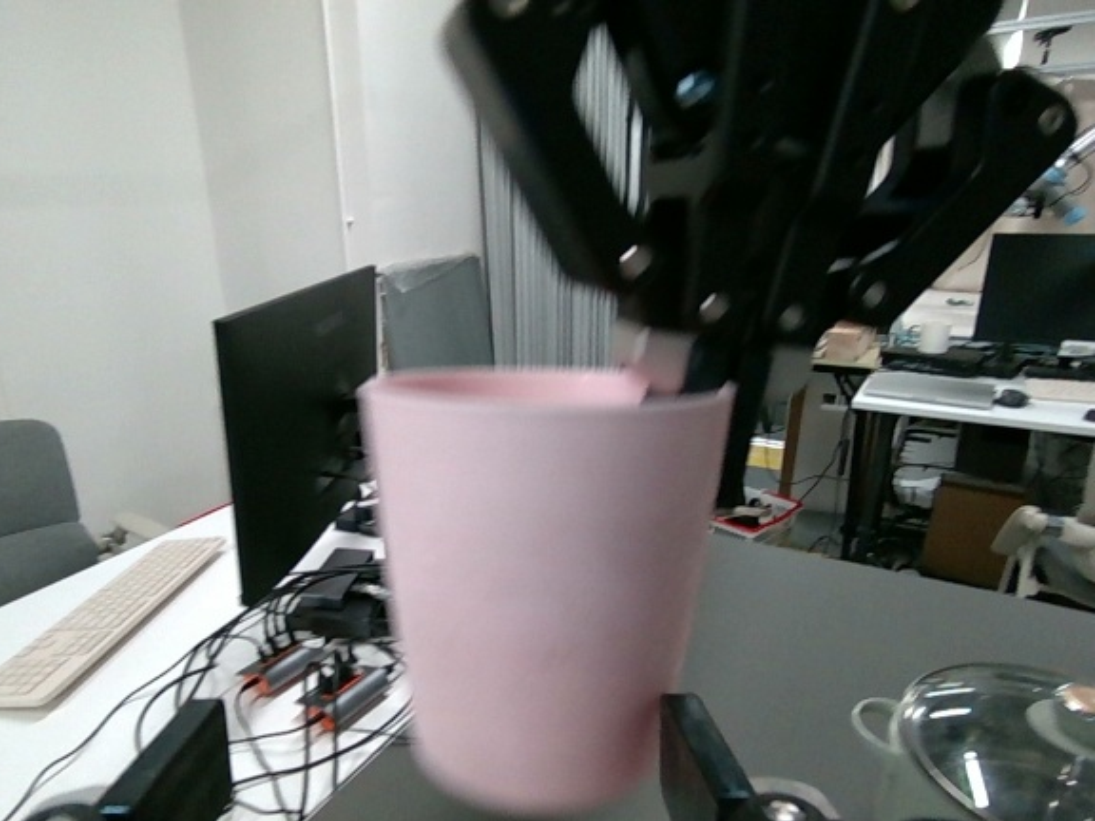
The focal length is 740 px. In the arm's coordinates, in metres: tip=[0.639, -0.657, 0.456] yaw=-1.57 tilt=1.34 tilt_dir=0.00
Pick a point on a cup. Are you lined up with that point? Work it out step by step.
Cup: pixel (535, 571)
Spot straight below the gripper: (446, 742)
Offset right in the image ≈ 0.020 m
Offset up in the image ≈ -0.017 m, after correcting for the viewing angle (in raw pixels, the point is above the landing spot)
Image right, in the arm's axes = (cos(yaw), sin(yaw)) = (cos(-1.57), sin(-1.57)) = (0.001, -1.000)
Image up, in the arm's axes = (-sin(yaw), cos(yaw)) = (1.000, 0.001)
Move = offset right × image right + offset up × image up = 0.020 × (0.001, -1.000) + (-0.017) × (1.000, 0.001) = (-0.017, -0.020) m
Target = tip + move = (0.639, -0.657) + (-0.017, -0.020) = (0.622, -0.677) m
Length of the move = √((-0.017)² + (-0.020)²) = 0.026 m
Lined up (within 0.02 m)? 0.026 ≥ 0.02, so no
